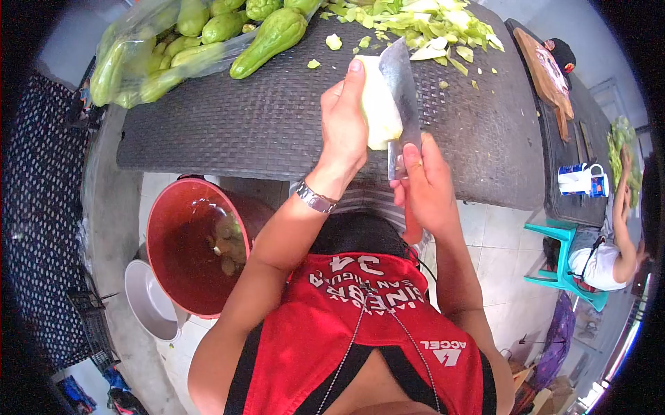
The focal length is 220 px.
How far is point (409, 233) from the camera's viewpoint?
1.025ft

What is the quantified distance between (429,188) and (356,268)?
0.21 meters

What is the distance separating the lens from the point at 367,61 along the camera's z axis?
0.20 meters

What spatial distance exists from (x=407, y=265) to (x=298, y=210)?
290 millimetres

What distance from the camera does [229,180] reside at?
103.8cm

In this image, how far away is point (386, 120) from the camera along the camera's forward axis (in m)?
0.24

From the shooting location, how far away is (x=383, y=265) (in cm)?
41.9

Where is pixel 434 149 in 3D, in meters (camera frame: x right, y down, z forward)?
(0.128, -0.070, 0.238)

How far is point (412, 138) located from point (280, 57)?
328 millimetres

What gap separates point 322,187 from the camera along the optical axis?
0.875 feet

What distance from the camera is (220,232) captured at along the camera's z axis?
80.5 centimetres

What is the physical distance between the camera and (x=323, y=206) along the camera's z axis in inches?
11.07

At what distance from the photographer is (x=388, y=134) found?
24.3cm

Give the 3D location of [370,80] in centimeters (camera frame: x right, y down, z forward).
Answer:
(4.5, -14.5, 21.5)

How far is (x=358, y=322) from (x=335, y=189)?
164 millimetres

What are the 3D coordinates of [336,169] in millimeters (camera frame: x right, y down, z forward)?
(6, -42, 247)
